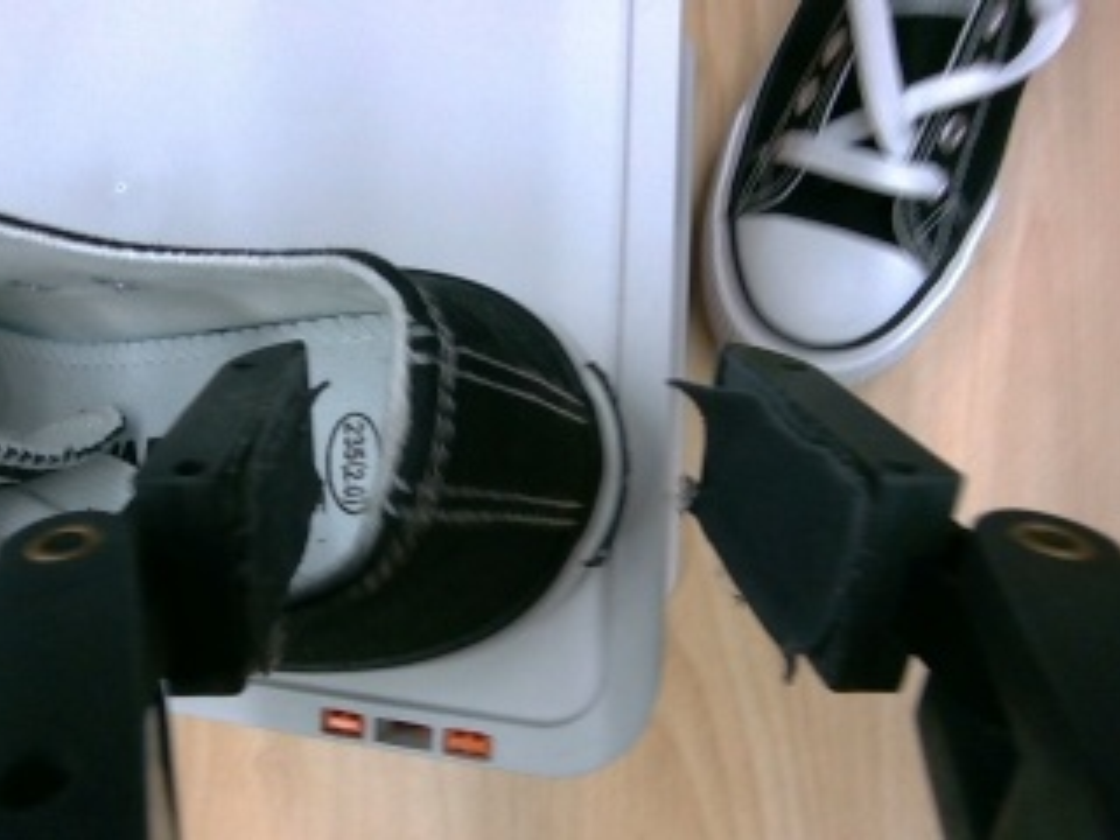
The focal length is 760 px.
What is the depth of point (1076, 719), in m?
0.054
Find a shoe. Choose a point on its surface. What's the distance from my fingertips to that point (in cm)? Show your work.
Where the fingertips would meet: at (531, 463), depth ≈ 11.2 cm
Shoe: at (852, 204), depth ≈ 24.7 cm
Ahead = object depth − fingertip depth = 24.7 − 11.2 = 13.5 cm
Right of the fingertips ≈ 11.8 cm
Down from the fingertips ≈ -7.7 cm
Straight-line distance = √(ahead² + right² + down²) = √(13.5² + 11.8² + (-7.7)²) = 19.5 cm
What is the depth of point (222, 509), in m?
0.075
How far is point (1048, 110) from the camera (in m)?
0.274
